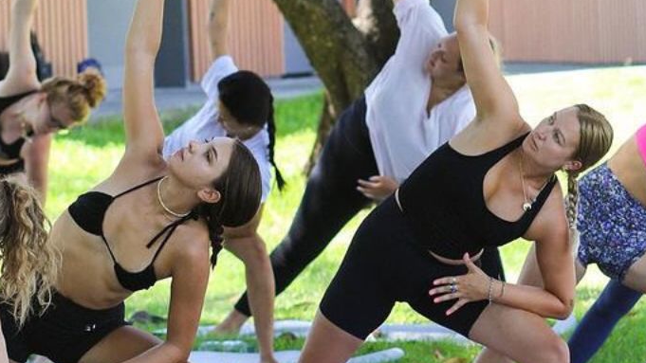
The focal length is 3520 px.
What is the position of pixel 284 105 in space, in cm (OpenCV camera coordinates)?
(-36, -71, 3300)

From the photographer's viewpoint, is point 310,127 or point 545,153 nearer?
point 545,153

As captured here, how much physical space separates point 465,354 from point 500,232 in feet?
19.4

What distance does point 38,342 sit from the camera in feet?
34.5

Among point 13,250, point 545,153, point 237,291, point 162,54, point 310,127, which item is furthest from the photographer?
point 162,54

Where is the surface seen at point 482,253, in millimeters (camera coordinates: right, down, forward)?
(520, 235, 11506)

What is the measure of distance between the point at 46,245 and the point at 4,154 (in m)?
6.61

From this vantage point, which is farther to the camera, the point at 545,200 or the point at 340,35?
the point at 340,35

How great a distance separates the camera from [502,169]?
35.0ft

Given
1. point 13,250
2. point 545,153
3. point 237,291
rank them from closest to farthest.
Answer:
point 13,250
point 545,153
point 237,291

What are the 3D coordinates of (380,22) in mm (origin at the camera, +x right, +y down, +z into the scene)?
(382, -1051, 23224)

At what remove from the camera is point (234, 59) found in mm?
38179

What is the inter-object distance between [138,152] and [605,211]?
8.82ft

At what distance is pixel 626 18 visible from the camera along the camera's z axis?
1622 inches

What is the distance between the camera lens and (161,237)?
10.2m

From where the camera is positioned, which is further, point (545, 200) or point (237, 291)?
point (237, 291)

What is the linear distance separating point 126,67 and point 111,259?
2.70 feet

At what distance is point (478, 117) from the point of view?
10.8 metres

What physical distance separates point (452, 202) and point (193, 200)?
0.97 meters

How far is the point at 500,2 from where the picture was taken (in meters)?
43.4

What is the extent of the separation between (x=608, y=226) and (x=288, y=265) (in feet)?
14.2

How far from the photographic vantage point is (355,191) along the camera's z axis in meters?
16.0

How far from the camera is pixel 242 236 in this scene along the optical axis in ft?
51.0
